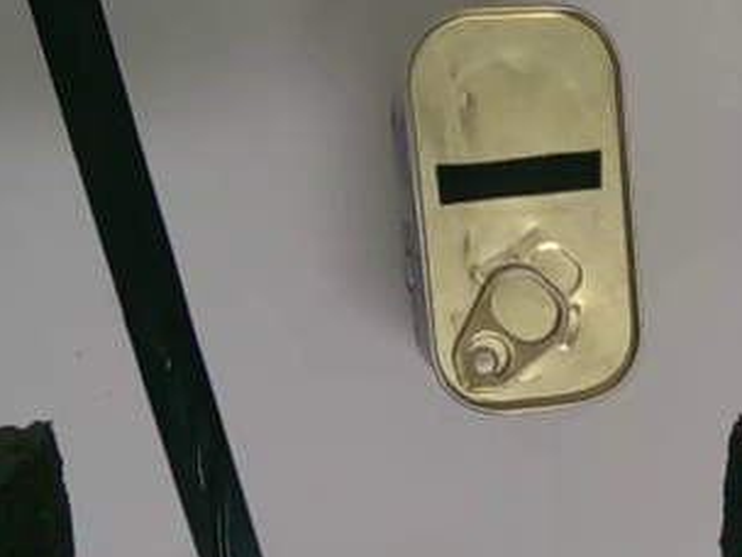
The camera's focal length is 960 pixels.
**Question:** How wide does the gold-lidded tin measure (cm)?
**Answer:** 5.8 centimeters.

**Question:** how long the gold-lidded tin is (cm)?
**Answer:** 9.9 centimeters.

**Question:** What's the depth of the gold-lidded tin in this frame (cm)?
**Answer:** 24.1 centimeters.

